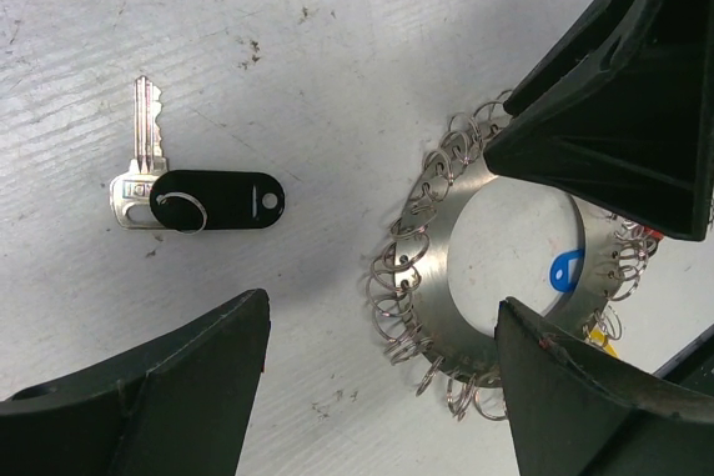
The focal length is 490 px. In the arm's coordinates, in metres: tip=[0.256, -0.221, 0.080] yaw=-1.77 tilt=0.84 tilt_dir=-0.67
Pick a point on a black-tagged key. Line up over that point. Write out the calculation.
Black-tagged key: at (190, 199)
Spot straight below the gripper: (316, 265)
Error right in the picture ≈ -0.049 m
Error up in the picture ≈ 0.030 m
Picture right, in the arm's axes = (cos(yaw), sin(yaw)) = (cos(-1.77), sin(-1.77)) = (-0.198, -0.980)
Picture up, in the arm's axes = (-sin(yaw), cos(yaw)) = (0.980, -0.198)
Move = error right * picture right + error up * picture up = -0.049 * (-0.198, -0.980) + 0.030 * (0.980, -0.198) = (0.039, 0.042) m
New position = tip + move = (0.256, -0.221) + (0.039, 0.042) = (0.295, -0.179) m
Distance to move = sqrt(0.039^2 + 0.042^2) = 0.057 m
Lined up already (within 0.02 m)? 0.057 >= 0.02, so no
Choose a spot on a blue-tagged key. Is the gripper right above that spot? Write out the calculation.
Blue-tagged key: at (564, 272)
Spot straight below the gripper: (316, 265)
Error right in the picture ≈ 0.141 m
Error up in the picture ≈ -0.015 m
Picture right, in the arm's axes = (cos(yaw), sin(yaw)) = (cos(-1.77), sin(-1.77)) = (-0.198, -0.980)
Picture up, in the arm's axes = (-sin(yaw), cos(yaw)) = (0.980, -0.198)
Move = error right * picture right + error up * picture up = 0.141 * (-0.198, -0.980) + (-0.015) * (0.980, -0.198) = (-0.043, -0.135) m
New position = tip + move = (0.256, -0.221) + (-0.043, -0.135) = (0.213, -0.356) m
Distance to move = sqrt((-0.043)^2 + (-0.135)^2) = 0.142 m
Lined up (within 0.02 m)? 0.142 >= 0.02, so no
